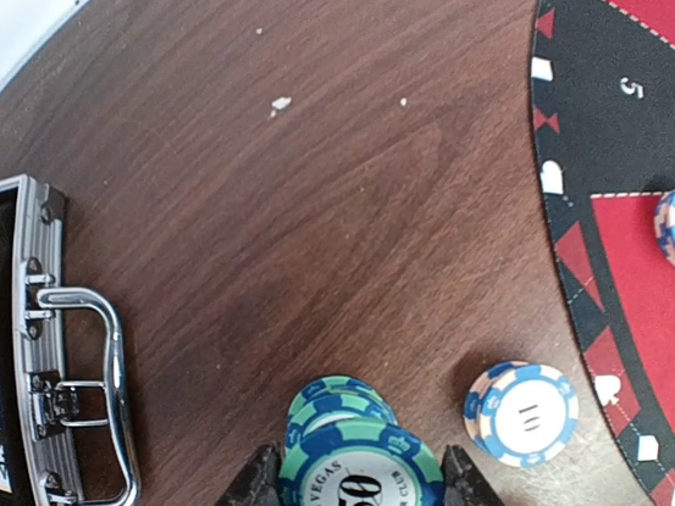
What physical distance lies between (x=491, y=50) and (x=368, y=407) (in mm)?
171

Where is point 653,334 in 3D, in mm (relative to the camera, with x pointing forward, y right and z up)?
(144, 141, -37)

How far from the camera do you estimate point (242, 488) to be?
0.072 m

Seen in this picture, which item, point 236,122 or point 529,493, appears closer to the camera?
point 529,493

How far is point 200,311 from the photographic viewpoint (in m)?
0.165

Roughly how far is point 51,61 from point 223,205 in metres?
0.172

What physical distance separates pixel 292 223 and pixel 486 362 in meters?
0.097

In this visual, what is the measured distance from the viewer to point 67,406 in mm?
150

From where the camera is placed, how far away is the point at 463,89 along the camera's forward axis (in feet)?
0.566

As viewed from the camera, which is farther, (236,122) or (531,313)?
(236,122)

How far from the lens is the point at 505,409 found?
132mm

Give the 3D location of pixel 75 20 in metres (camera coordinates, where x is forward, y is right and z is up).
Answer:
(0.206, -0.176, 0.154)

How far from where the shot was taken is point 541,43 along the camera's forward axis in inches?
6.75

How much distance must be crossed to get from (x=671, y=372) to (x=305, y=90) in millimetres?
216

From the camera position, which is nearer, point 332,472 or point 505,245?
point 332,472

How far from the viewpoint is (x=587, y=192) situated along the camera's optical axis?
157 millimetres

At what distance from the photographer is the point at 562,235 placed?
155mm

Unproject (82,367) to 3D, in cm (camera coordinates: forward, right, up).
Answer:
(16.5, -12.2, -5.4)

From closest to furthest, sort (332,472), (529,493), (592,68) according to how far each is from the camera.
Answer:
(332,472) < (529,493) < (592,68)

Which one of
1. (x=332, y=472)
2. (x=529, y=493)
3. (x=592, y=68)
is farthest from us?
(x=592, y=68)

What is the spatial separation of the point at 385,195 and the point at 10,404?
0.606 feet

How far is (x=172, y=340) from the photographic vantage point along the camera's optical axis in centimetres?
16.4

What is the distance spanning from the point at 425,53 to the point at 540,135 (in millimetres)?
67
